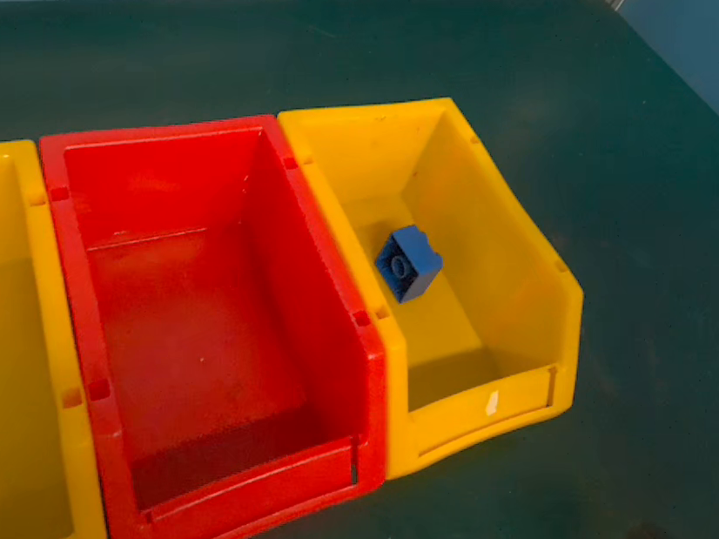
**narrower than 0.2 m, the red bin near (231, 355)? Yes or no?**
Yes.

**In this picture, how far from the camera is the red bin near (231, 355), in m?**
Roughly 0.312 m.

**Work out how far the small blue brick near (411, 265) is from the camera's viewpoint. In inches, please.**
Roughly 13.6 in.

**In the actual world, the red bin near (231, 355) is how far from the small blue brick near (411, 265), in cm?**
Roughly 11.5 cm.

